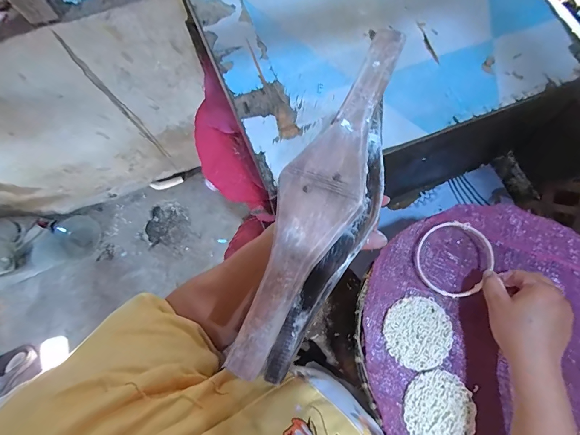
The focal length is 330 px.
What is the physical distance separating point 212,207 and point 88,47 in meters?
0.77

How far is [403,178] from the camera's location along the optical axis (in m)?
0.52

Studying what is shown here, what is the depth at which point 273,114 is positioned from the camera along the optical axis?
17.49 inches

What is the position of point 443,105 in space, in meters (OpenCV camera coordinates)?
(0.212, -0.154, 0.439)

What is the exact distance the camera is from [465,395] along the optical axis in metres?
0.35

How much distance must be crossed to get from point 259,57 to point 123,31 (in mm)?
578

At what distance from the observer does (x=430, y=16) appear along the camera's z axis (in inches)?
19.28

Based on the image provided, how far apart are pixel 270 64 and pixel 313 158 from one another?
0.971 ft

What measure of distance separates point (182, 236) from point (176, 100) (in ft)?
1.99

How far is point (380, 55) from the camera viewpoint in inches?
9.63

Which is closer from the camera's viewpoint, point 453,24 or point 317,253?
point 317,253

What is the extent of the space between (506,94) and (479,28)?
0.12 m

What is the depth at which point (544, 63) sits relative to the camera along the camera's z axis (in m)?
0.45

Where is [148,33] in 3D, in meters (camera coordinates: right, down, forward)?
(-0.356, -0.470, 0.886)

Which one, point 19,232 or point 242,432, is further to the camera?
point 19,232

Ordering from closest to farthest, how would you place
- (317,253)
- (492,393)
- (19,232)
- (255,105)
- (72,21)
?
1. (317,253)
2. (492,393)
3. (255,105)
4. (72,21)
5. (19,232)

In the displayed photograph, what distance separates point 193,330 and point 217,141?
46.3 cm

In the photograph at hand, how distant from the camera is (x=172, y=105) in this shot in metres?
1.15

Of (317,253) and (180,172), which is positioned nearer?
(317,253)

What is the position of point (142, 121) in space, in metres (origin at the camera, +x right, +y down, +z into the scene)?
(-0.492, -0.325, 1.173)

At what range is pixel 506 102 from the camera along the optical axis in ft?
1.43

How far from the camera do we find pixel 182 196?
1.52m

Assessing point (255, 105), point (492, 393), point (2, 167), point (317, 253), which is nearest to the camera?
point (317, 253)
